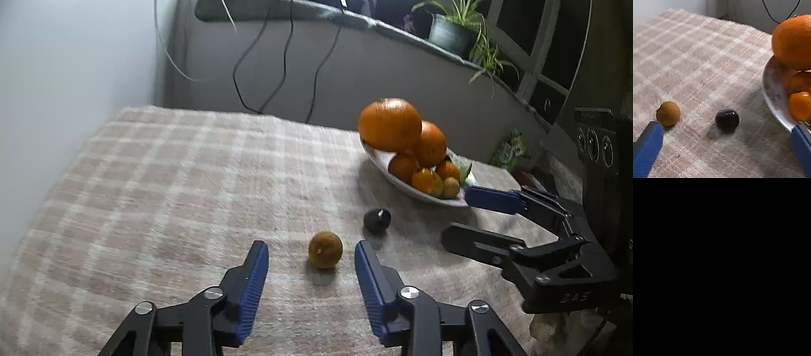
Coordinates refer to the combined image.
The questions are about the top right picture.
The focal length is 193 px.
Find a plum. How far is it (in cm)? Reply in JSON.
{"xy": [727, 120], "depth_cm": 18.9}
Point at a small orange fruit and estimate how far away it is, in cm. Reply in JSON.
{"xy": [668, 113], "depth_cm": 19.5}
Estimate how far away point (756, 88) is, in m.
0.242
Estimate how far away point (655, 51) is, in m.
0.324
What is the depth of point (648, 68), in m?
0.287
